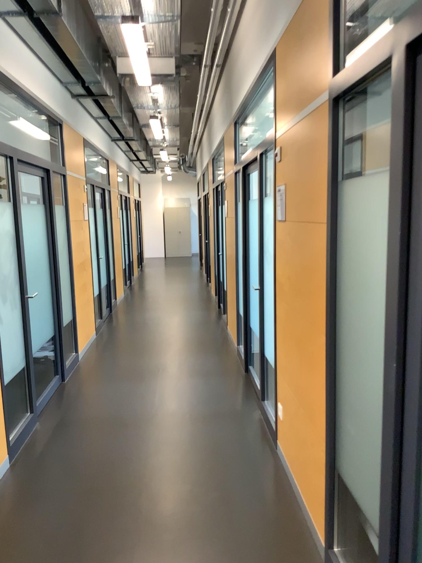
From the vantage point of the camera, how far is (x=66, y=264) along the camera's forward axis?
4652mm

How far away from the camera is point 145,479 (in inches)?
113

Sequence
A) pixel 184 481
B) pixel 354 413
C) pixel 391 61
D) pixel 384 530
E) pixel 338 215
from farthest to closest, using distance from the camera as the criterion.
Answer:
pixel 184 481, pixel 338 215, pixel 354 413, pixel 384 530, pixel 391 61

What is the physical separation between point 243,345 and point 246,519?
2.49m

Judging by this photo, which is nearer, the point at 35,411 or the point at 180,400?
the point at 35,411

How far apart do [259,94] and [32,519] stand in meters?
3.36

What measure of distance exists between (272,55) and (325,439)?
2445 mm

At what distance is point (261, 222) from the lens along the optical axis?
13.8ft

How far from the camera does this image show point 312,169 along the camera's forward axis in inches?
84.7

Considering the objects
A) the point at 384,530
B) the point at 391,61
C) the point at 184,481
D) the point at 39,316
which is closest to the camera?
the point at 391,61

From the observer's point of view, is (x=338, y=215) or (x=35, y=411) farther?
(x=35, y=411)

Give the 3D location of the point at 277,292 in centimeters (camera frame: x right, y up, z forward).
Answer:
(42, -11, 293)

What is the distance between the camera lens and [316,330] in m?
2.16

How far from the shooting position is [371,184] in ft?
5.08

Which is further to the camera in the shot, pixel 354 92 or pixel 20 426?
pixel 20 426

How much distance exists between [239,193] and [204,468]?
2646 mm

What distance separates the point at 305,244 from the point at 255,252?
2.05 m

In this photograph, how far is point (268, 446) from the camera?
10.6ft

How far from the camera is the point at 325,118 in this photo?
1.91 metres

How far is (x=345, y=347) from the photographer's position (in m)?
1.87

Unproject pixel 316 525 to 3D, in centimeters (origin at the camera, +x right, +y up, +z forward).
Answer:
(52, -122, 227)

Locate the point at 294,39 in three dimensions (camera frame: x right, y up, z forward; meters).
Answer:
(0.43, 1.20, 2.37)

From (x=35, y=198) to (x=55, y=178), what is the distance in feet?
1.85
